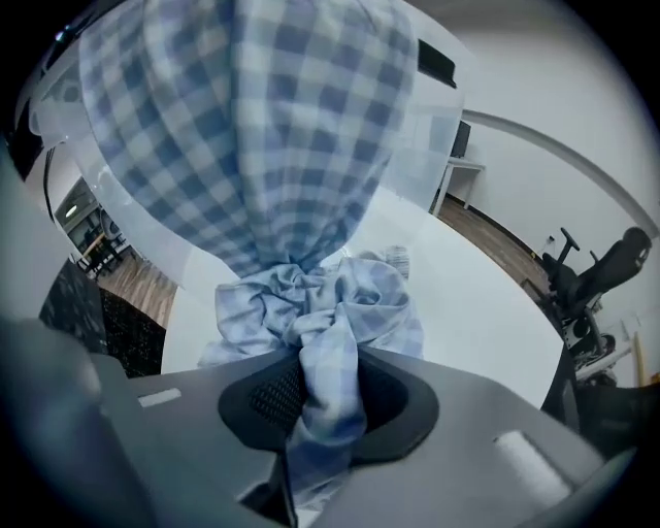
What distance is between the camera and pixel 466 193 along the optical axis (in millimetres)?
1831

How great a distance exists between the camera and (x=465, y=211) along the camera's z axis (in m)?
1.839

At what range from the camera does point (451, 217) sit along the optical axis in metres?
1.734
